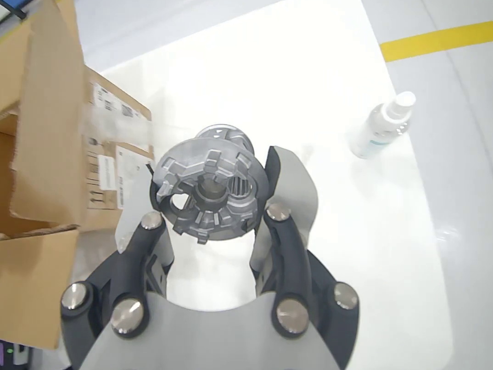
Q1. Looking at the white cap, how wide is it?
A1. roughly 3.1 cm

